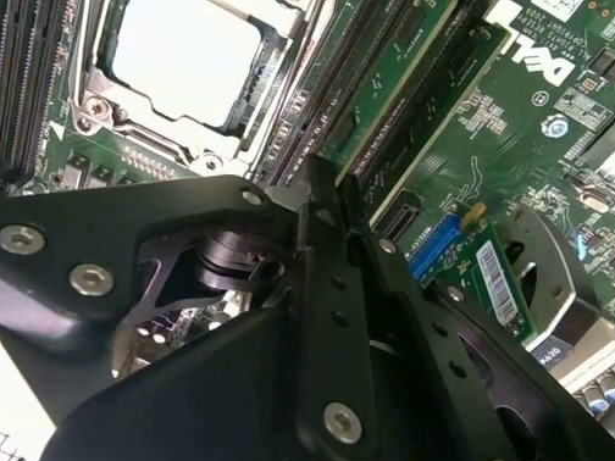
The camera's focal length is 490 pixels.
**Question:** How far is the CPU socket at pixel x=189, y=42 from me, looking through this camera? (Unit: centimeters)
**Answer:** roughly 15.3 centimeters

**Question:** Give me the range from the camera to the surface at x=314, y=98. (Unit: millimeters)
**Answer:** roughly 165 millimeters

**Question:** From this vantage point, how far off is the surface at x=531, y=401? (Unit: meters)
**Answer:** roughly 0.100 meters

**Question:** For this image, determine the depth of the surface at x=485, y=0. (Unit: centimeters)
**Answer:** roughly 12.9 centimeters

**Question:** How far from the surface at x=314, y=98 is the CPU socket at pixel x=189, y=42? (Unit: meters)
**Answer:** roughly 0.045 meters

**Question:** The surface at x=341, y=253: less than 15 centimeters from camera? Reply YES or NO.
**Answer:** YES

